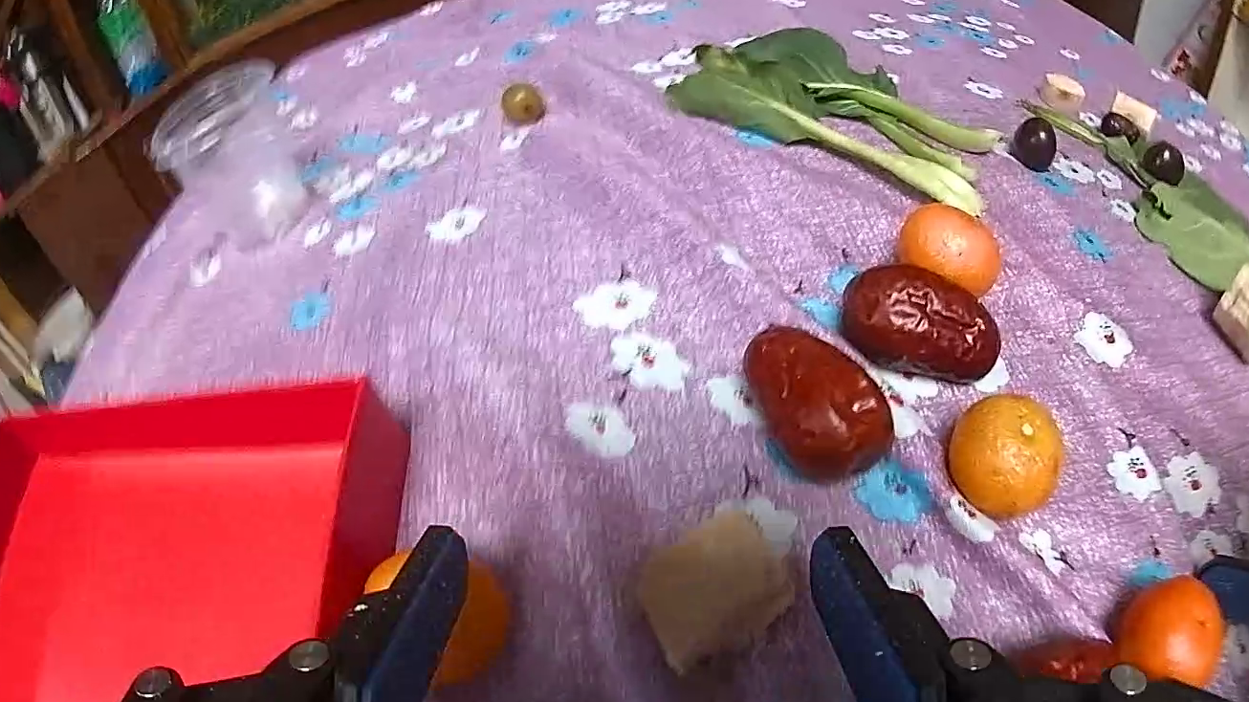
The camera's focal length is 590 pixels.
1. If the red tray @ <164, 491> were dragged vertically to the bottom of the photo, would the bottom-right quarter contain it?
no
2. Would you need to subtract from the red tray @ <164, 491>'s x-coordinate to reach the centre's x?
no
